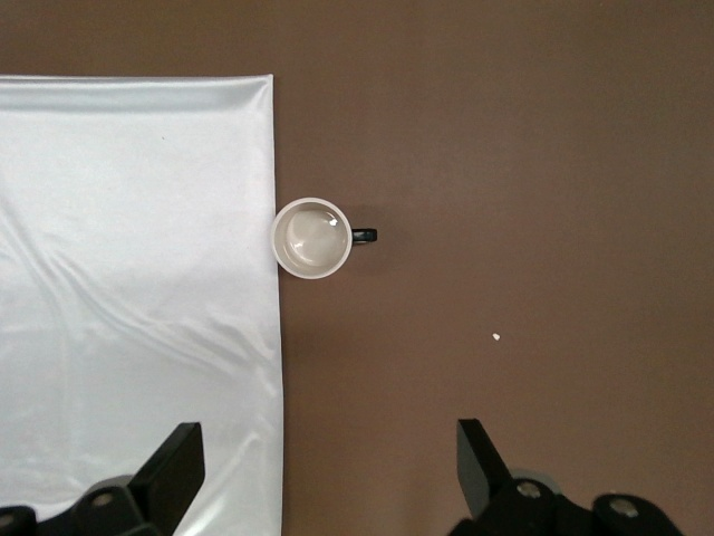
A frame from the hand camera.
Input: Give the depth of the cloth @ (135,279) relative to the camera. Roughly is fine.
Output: roughly 0.59 m
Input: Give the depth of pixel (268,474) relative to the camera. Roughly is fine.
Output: roughly 0.62 m
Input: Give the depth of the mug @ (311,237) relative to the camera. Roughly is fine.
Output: roughly 0.58 m
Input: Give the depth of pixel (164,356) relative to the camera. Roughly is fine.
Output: roughly 0.60 m
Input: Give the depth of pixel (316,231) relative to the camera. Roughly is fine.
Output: roughly 0.58 m
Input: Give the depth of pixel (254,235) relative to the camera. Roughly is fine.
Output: roughly 0.58 m
